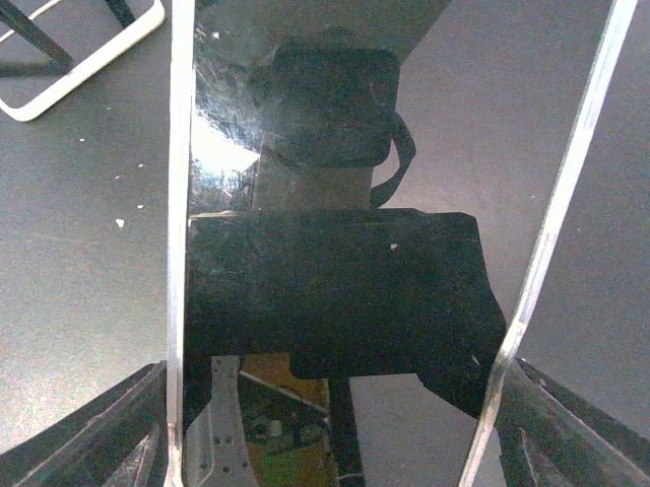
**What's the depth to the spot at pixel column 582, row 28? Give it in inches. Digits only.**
3.0

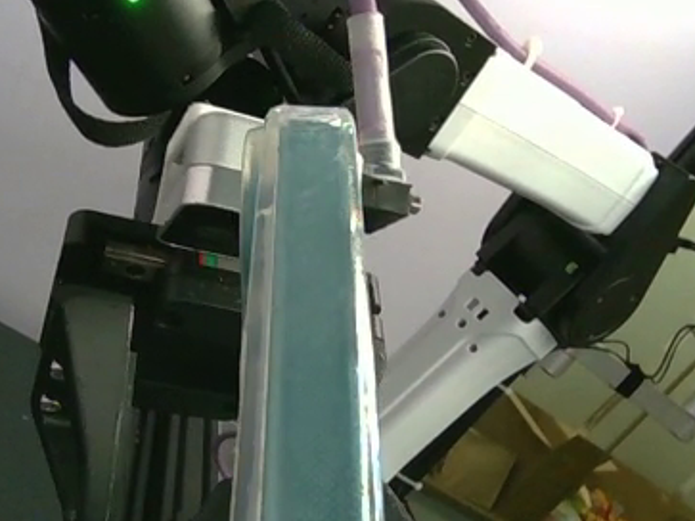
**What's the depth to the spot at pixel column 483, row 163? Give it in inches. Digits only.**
14.5

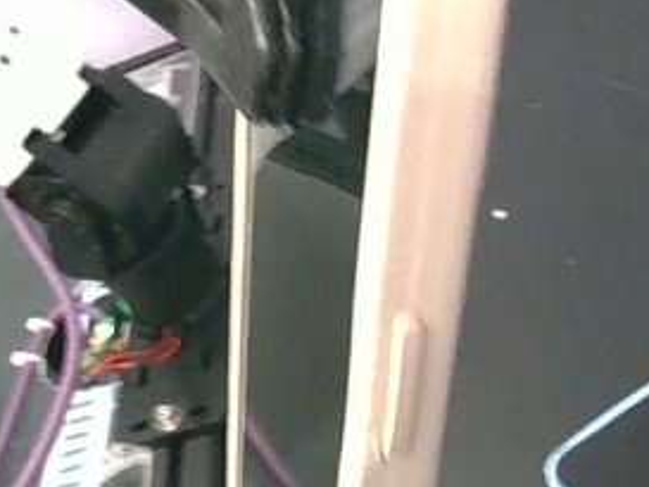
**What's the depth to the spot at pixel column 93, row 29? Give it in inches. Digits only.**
31.8

